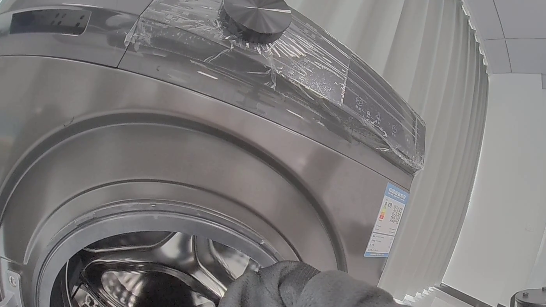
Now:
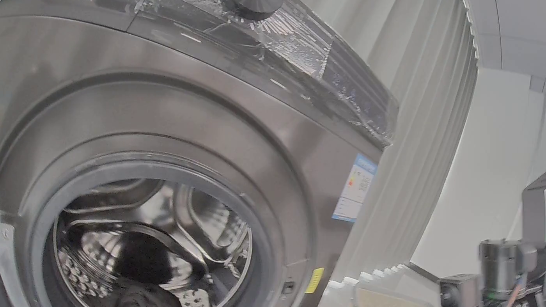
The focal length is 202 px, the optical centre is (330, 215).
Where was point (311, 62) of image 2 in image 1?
[329, 87]
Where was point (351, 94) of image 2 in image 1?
[376, 119]
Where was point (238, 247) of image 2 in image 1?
hidden
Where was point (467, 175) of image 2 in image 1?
[492, 186]
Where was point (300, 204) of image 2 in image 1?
[329, 245]
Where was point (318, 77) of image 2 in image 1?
[339, 103]
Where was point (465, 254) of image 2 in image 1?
[499, 271]
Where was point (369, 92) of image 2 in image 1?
[394, 114]
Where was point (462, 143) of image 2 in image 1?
[483, 153]
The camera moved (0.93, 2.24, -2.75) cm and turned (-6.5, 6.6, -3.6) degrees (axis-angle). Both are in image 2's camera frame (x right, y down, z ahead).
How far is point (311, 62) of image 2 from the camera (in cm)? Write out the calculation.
In image 1: (329, 87)
Lens distortion: too large to triangulate
Depth ≈ 18.5 cm
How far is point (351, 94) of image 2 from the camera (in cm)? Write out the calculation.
In image 1: (376, 119)
Lens distortion: too large to triangulate
Depth ≈ 23.7 cm
